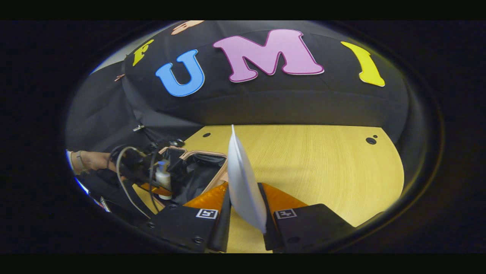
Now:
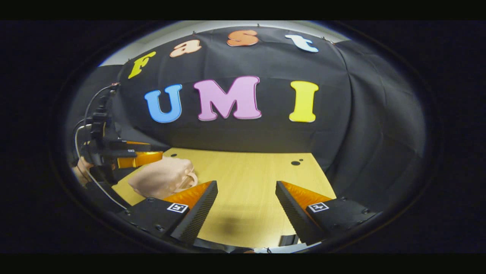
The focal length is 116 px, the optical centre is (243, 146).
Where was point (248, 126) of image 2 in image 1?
[306, 87]
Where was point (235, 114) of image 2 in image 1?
[285, 69]
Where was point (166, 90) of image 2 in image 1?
[178, 59]
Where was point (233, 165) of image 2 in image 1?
[292, 143]
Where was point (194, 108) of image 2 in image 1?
[221, 69]
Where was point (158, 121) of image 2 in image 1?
[178, 95]
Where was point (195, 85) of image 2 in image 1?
[214, 44]
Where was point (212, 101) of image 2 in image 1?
[245, 56]
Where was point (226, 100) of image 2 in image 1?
[266, 52]
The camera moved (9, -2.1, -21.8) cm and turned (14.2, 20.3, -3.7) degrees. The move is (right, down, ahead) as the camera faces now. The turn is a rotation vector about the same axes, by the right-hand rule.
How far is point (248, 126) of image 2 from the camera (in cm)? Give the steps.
Match in image 1: (306, 87)
Lens distortion: too large to triangulate
Depth by eye ≈ 65.9 cm
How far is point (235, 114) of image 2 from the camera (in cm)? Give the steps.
Match in image 1: (285, 69)
Lens distortion: too large to triangulate
Depth by eye ≈ 61.7 cm
